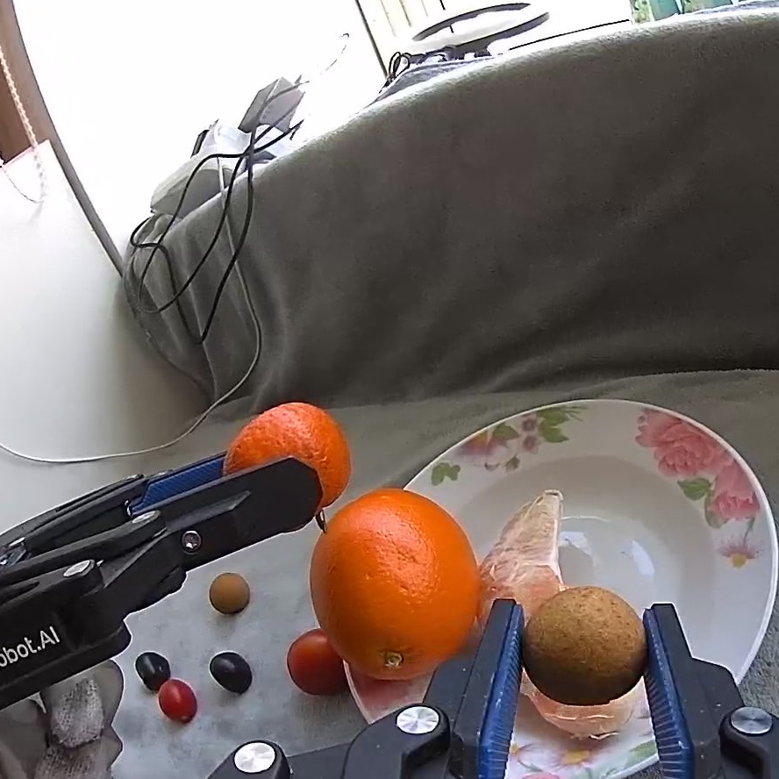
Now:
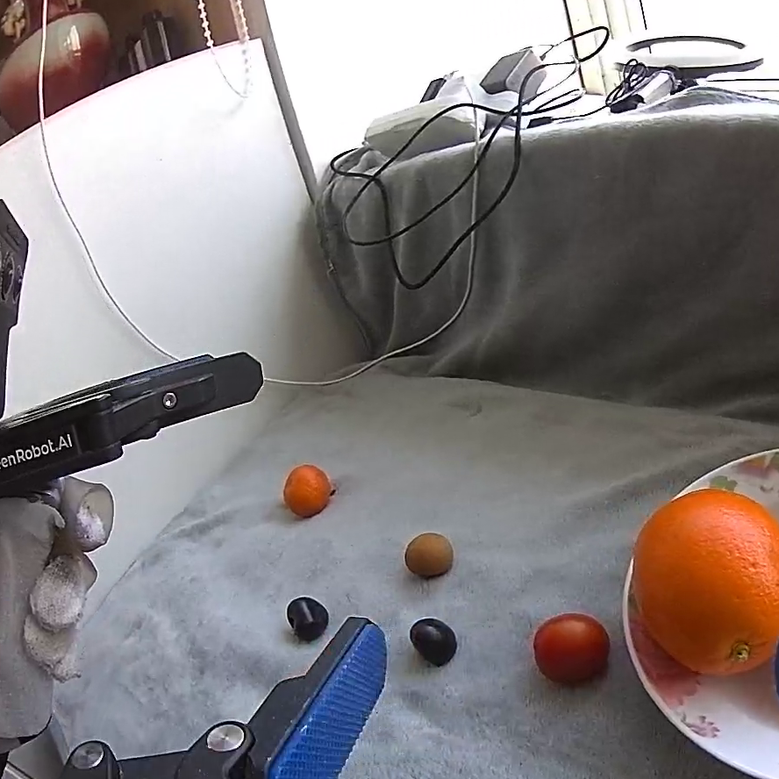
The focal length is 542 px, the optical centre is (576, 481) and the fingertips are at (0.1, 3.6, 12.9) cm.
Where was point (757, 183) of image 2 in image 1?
[449, 155]
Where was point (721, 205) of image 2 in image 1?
[423, 188]
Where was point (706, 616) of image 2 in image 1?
[351, 626]
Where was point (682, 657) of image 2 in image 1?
[357, 667]
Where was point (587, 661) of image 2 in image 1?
[333, 672]
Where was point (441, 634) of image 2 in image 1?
[235, 665]
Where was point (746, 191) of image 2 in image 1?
[441, 166]
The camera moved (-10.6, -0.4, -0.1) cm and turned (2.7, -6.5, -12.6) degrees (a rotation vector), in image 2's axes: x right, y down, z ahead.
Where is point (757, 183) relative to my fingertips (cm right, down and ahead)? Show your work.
Match in image 1: (449, 155)
Lens distortion: too large to triangulate
Depth ≈ 26.5 cm
Right of the camera ≈ 10.4 cm
Down from the camera ≈ -17.1 cm
From the fingertips = (right, down, depth) - fingertips = (10.4, -17.1, 26.5) - (0.1, 3.6, 12.9) = (10.3, -20.7, 13.6) cm
Between the fingers? no
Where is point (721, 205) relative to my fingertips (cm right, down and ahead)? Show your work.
Match in image 1: (423, 188)
Lens distortion: too large to triangulate
Depth ≈ 28.4 cm
Right of the camera ≈ 8.6 cm
Down from the camera ≈ -16.4 cm
From the fingertips = (right, down, depth) - fingertips = (8.6, -16.4, 28.4) - (0.1, 3.6, 12.9) = (8.5, -20.0, 15.5) cm
Between the fingers? no
